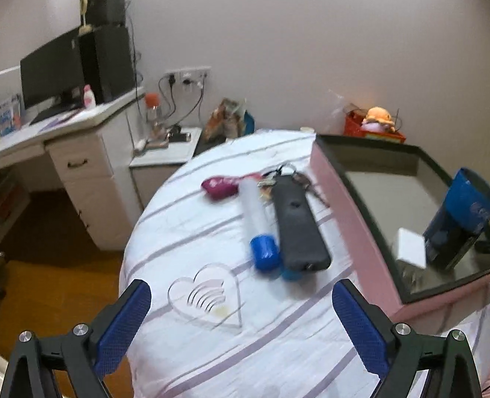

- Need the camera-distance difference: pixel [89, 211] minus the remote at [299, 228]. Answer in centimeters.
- 68.7 cm
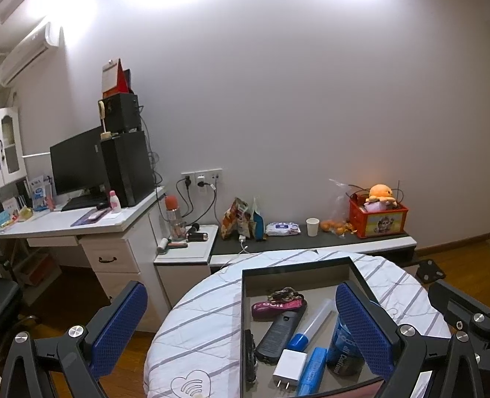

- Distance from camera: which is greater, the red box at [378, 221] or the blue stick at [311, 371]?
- The red box
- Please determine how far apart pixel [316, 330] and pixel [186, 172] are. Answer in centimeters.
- 119.3 cm
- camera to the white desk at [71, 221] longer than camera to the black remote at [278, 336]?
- Yes
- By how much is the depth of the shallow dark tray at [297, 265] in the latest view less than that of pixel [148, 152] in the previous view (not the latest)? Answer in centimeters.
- 57.9 cm
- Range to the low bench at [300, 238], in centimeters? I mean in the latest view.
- 126.1 cm
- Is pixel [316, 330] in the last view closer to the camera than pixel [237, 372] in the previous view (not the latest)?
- No
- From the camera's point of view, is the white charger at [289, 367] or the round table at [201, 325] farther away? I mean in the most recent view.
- The round table
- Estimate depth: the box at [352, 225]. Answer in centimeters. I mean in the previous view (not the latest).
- 22.8 cm
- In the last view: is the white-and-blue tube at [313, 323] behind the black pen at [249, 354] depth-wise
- Yes
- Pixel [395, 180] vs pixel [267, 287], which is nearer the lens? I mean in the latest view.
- Pixel [267, 287]
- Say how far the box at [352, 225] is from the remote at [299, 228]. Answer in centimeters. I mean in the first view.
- 6.4 cm
